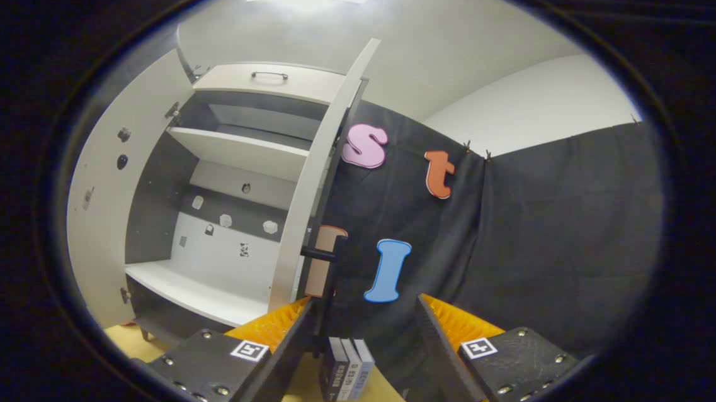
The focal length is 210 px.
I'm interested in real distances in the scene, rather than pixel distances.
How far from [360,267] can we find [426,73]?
1.97 m

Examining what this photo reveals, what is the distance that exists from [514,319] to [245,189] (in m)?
1.18

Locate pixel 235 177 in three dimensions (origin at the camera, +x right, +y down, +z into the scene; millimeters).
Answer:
(-394, -94, 564)

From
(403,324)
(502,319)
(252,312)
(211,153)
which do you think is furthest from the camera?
(403,324)

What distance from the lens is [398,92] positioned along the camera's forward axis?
188.0cm

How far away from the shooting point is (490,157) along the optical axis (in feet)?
3.45

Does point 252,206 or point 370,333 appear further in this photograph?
point 370,333

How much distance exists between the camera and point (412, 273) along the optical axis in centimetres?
84.3

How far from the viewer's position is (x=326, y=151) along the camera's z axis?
0.480ft

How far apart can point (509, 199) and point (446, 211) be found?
0.37 meters

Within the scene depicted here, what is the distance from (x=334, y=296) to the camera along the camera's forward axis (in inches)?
28.47

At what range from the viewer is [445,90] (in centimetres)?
166.5

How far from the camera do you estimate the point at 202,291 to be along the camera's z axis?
39.3 centimetres

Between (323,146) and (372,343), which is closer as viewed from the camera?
(323,146)

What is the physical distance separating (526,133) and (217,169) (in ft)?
5.31

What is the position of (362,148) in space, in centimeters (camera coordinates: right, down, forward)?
(1.8, -25.5, 83.4)

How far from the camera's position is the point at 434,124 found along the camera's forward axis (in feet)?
6.51

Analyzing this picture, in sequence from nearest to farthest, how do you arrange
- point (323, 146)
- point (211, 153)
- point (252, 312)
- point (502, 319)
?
point (323, 146), point (252, 312), point (211, 153), point (502, 319)

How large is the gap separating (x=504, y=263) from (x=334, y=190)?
850 millimetres

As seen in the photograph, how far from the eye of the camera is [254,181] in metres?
0.58

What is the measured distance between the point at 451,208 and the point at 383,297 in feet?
1.91

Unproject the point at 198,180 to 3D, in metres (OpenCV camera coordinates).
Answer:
(-0.538, -0.090, 0.528)

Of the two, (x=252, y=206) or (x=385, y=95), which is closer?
(x=252, y=206)
